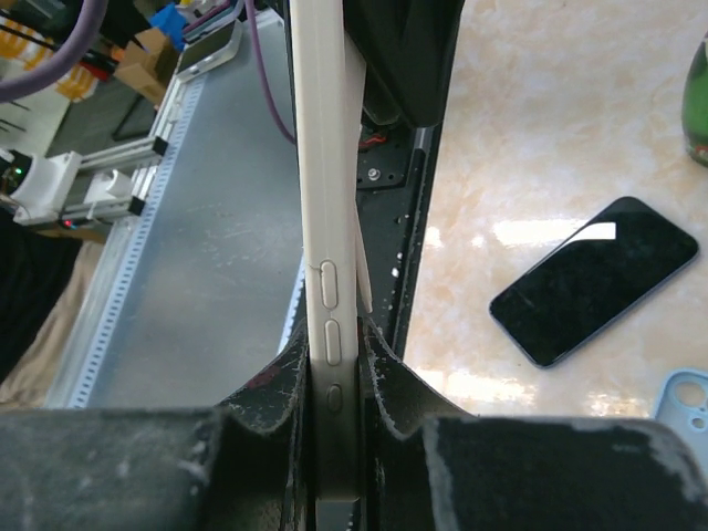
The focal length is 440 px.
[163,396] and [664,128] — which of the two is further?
[163,396]

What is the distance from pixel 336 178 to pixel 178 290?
1.863 feet

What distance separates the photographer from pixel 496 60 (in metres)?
0.470

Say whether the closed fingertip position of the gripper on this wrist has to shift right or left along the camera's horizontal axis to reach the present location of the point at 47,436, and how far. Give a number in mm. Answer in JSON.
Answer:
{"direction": "left", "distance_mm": 20}

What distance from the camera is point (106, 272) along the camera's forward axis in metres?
0.729

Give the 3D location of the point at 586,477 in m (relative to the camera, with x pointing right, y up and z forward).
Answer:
(0.017, -0.015, 0.031)

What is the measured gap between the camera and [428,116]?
0.568 feet

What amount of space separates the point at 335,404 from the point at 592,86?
42.5 centimetres

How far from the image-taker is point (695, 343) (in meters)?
0.293

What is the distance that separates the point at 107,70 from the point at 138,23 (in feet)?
3.864

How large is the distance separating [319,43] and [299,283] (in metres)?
0.410

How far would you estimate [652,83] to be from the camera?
1.220 ft

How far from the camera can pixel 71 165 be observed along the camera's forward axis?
2.889 feet

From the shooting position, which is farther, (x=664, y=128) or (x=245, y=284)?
(x=245, y=284)

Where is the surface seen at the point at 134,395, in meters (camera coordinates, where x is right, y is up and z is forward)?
(-0.294, -0.169, 0.577)

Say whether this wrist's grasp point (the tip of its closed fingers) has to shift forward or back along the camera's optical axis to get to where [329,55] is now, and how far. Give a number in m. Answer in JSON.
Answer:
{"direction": "back", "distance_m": 0.054}

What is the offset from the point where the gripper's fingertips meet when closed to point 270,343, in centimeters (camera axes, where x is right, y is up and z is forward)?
(-9.0, -6.3, 33.8)

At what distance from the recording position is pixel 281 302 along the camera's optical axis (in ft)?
1.641

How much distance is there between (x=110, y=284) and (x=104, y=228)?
0.629 feet

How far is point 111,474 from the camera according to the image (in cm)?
3.1

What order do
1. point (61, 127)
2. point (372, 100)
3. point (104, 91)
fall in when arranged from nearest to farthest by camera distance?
point (372, 100) → point (104, 91) → point (61, 127)

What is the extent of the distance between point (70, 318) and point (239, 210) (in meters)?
0.492

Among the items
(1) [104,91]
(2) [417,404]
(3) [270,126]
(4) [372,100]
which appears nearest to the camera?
(2) [417,404]

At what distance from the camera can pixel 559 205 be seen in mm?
377

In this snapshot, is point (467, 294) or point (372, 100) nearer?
point (372, 100)

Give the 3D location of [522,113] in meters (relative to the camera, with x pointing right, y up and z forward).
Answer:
(0.168, 0.155, 0.429)

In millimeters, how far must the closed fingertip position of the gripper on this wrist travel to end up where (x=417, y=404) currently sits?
72
